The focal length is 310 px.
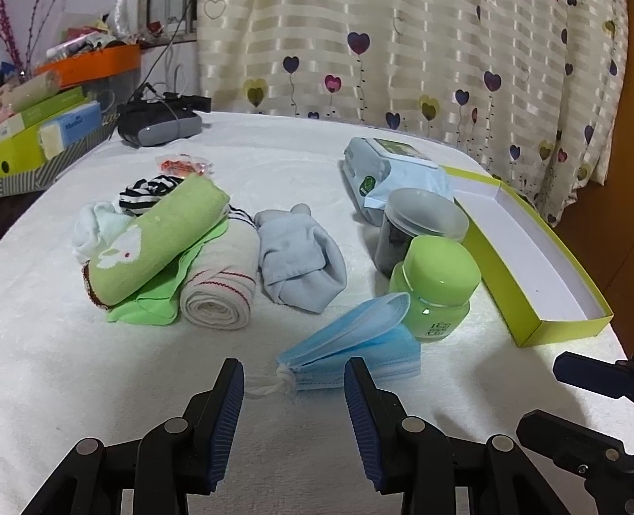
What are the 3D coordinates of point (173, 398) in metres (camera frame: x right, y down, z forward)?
(-0.080, 0.079, 0.146)

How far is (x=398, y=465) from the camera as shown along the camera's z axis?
0.209ft

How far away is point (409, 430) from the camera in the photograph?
0.07 meters

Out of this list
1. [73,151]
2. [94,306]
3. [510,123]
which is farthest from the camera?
[510,123]

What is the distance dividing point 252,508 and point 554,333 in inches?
10.21

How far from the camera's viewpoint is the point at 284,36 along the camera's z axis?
60.0cm

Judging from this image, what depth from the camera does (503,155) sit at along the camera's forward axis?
2.767 feet

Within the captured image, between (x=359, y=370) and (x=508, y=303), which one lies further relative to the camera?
(x=508, y=303)

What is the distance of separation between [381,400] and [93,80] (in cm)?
87.2

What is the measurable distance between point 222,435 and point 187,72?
2.971ft

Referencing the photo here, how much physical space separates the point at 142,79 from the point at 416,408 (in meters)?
0.99

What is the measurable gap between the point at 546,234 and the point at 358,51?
25.46 inches

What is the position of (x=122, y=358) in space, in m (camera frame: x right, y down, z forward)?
(-0.122, 0.062, 0.158)

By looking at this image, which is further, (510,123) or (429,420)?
(510,123)

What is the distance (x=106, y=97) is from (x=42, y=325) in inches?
28.81

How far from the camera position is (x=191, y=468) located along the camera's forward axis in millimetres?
59

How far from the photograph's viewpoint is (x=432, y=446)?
0.212 ft

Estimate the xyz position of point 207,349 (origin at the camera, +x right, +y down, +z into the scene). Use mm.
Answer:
(-67, 56, 175)

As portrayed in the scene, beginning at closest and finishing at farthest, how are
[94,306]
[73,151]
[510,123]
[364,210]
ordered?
[94,306], [364,210], [73,151], [510,123]

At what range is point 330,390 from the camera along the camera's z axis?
16.5cm

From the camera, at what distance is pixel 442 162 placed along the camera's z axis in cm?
52.1

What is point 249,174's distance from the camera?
369mm

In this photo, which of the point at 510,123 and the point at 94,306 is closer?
the point at 94,306
